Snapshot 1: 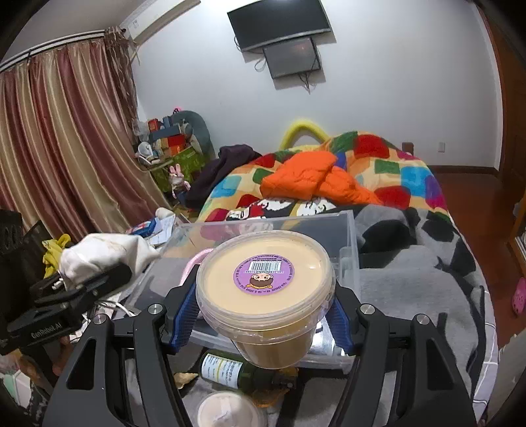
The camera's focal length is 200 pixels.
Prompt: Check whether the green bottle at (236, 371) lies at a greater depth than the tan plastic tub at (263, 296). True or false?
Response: true

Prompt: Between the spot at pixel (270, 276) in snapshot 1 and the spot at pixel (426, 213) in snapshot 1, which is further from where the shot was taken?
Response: the spot at pixel (426, 213) in snapshot 1

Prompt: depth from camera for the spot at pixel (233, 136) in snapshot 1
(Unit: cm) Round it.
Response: 180 centimeters

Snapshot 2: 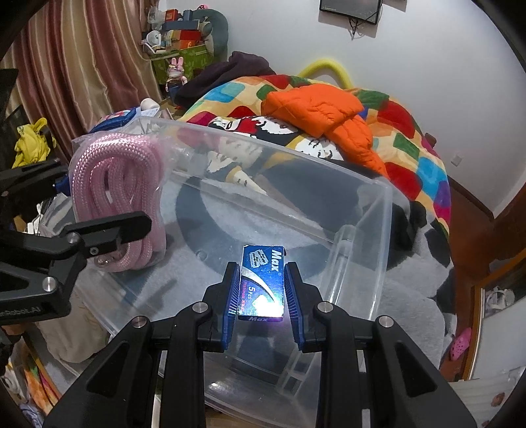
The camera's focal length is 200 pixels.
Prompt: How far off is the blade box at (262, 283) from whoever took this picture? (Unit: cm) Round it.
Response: 12 centimeters

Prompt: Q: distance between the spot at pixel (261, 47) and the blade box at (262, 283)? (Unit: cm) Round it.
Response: 180 centimeters

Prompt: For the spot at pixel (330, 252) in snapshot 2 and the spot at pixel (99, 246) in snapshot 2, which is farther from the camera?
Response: the spot at pixel (330, 252) in snapshot 2

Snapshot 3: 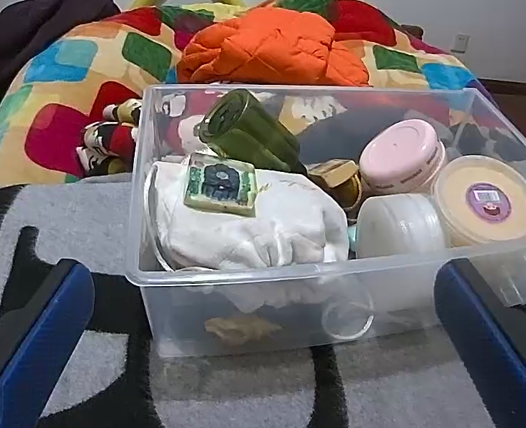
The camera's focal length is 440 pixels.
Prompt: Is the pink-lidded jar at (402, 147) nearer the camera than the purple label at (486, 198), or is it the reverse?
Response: the purple label

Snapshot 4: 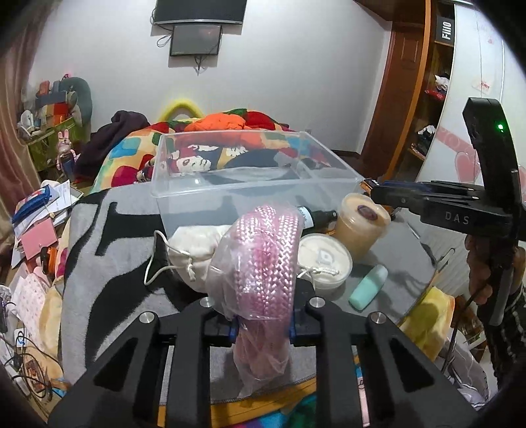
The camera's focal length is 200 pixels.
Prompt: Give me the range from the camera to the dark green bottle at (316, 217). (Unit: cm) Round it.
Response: 23 centimeters

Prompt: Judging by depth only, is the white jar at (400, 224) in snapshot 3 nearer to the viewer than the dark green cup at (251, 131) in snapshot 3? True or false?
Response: true

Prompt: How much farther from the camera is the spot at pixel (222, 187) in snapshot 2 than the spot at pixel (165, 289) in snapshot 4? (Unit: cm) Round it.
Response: 5 centimeters

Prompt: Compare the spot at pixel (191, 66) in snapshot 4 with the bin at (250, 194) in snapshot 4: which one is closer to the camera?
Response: the bin at (250, 194) in snapshot 4

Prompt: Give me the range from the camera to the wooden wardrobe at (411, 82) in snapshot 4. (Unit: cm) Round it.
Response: 137 centimeters

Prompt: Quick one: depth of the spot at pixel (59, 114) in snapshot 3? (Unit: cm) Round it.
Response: 62 centimeters

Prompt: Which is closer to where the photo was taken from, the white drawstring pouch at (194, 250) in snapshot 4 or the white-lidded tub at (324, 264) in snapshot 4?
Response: the white drawstring pouch

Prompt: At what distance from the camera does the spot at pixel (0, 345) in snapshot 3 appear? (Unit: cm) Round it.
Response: 7 centimeters

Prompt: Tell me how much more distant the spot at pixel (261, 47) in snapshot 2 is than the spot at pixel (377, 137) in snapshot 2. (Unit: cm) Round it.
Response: 70 centimeters

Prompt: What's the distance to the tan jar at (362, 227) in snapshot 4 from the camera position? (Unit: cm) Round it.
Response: 19 centimeters

